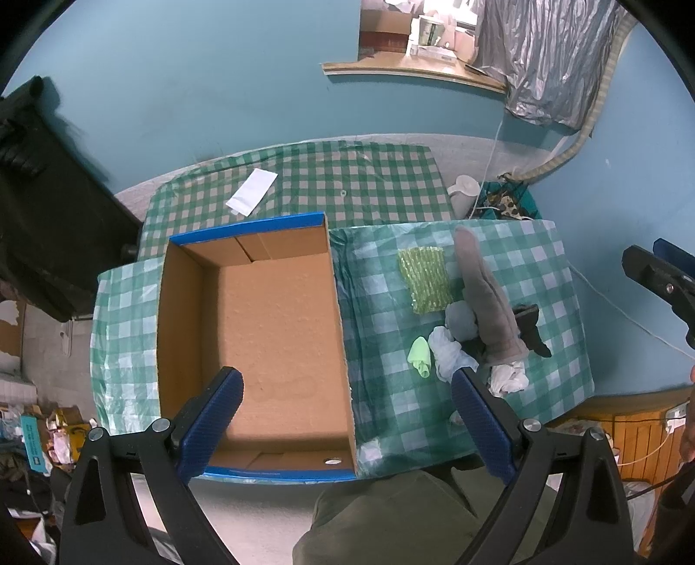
<question>Checking: how far is the spot at (223, 133) from my camera right now?
(a) 17.7 inches
(b) 28.9 inches</question>
<answer>(b)</answer>
<question>Let me know the depth of the open cardboard box near (278, 313).
(a) 5.3 inches
(b) 10.6 inches
(c) 15.1 inches
(d) 7.5 inches</question>
<answer>(c)</answer>
<question>Need the closer of the spot at (304, 142) and the spot at (220, 251) to the camera.
(a) the spot at (304, 142)
(b) the spot at (220, 251)</question>
<answer>(b)</answer>
<question>Find the real distance, not the image one, between the spot at (304, 142) and the open cardboard box near (278, 313).
(a) 46.1 inches
(b) 29.6 inches</question>
<answer>(b)</answer>
<question>Which sits closer to the camera, the spot at (284, 386) or the spot at (254, 138), in this frame?
(a) the spot at (284, 386)
(b) the spot at (254, 138)</question>
<answer>(a)</answer>
<question>How far into the scene is the spot at (299, 504), counting from the camera?
(a) 21.3 inches
(b) 53.4 inches
(c) 13.4 inches
(d) 33.7 inches</question>
<answer>(a)</answer>
